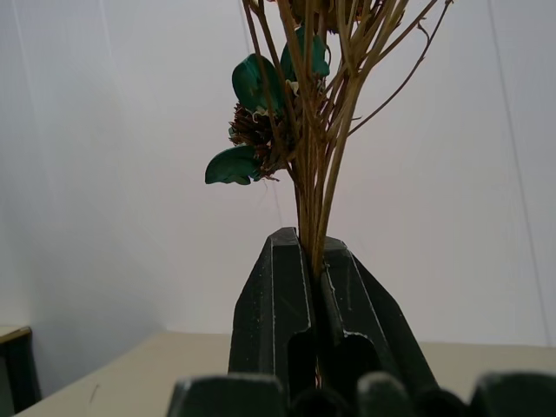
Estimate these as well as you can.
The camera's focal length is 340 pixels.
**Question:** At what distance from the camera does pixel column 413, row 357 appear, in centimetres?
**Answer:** 5.9 centimetres

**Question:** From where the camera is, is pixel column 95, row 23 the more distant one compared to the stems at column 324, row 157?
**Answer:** yes

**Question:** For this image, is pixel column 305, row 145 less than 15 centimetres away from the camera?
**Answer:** yes

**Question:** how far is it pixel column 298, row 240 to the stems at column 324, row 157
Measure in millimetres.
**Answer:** 21 millimetres

